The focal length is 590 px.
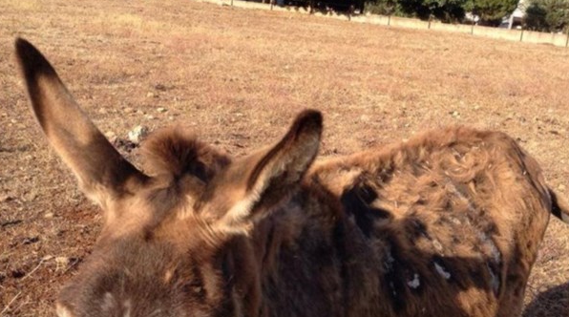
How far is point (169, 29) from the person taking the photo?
22382 millimetres

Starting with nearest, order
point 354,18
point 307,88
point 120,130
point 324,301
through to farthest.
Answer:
point 324,301 → point 120,130 → point 307,88 → point 354,18

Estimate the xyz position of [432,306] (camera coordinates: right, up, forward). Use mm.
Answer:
(749, -749, 3010)

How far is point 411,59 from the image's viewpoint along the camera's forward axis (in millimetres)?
20631

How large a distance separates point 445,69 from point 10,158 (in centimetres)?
1459

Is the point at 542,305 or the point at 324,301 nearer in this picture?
the point at 324,301

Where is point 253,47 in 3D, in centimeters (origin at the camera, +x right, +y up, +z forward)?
(-103, 369, 1974)

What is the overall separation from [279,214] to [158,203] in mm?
655

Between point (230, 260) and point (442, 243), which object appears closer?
point (230, 260)

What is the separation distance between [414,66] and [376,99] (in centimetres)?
673

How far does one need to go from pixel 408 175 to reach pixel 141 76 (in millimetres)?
10000

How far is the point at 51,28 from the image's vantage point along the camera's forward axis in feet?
63.2

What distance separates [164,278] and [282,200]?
0.43m

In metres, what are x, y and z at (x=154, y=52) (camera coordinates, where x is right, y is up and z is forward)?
(-3.50, 2.83, 16.01)

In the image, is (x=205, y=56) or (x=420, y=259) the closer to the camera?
(x=420, y=259)

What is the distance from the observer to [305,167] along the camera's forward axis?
179 centimetres

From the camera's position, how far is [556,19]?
2264 inches

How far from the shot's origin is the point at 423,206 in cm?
336

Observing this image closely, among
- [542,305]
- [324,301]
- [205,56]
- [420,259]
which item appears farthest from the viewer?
[205,56]

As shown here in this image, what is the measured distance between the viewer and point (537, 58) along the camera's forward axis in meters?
25.9

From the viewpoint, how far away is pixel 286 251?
2.48 m

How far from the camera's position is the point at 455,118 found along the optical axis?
11440 mm

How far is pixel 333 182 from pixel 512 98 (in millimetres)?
12414
